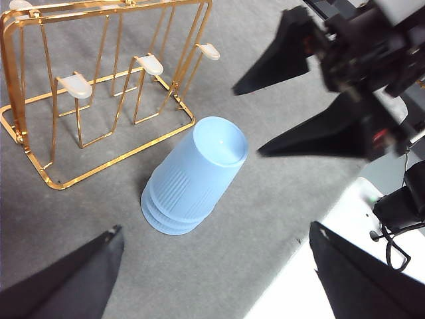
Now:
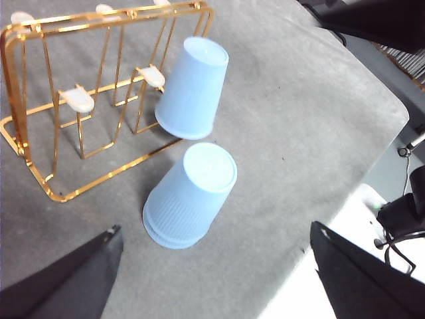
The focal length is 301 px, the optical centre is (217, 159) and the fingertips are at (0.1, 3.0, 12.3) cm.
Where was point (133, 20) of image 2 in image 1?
[132, 9]
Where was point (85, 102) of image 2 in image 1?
[83, 88]
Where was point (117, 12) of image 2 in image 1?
[115, 0]
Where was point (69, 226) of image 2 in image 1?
[67, 213]
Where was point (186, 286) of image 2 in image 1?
[182, 273]
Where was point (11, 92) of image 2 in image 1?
[10, 80]
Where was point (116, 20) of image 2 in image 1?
[114, 8]
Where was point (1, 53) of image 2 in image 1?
[0, 39]
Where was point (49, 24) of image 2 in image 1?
[48, 10]
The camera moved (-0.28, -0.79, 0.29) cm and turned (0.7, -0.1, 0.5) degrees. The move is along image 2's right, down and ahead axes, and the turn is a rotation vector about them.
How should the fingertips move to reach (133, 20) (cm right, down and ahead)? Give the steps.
Same point in image 1: (132, 9)
Lens distortion: small
Without the rotation = (132, 9) rotated by (-0.7, 0.1, -0.5) degrees = (132, 14)
Shift in y = 14 - 20 = -6 px, too small to triangulate
Depth ≈ 29.1 cm
Right of the camera ≈ -8.0 cm
Down from the camera ≈ -13.3 cm
Offset = (right, down, depth) - fingertips = (-8.0, -13.3, 29.1) - (0.1, 3.0, 12.3) = (-8.1, -16.3, 16.8) cm
Between the fingers? no
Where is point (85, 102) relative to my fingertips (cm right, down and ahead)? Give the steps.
Same point in image 1: (83, 88)
Lens distortion: small
Without the rotation = (83, 88) rotated by (-0.7, 0.1, -0.5) degrees = (83, 93)
Shift in y = 93 - 102 = -9 px, too small to triangulate
Depth ≈ 25.2 cm
Right of the camera = (x - centre x) × depth / focal length = (85 - 217) × 25.2 / 301 = -11.1 cm
Down from the camera = (y - centre y) × depth / focal length = (102 - 159) × 25.2 / 301 = -4.8 cm
Offset = (right, down, depth) - fingertips = (-11.1, -4.8, 25.2) - (0.1, 3.0, 12.3) = (-11.2, -7.8, 12.9) cm
Between the fingers? no
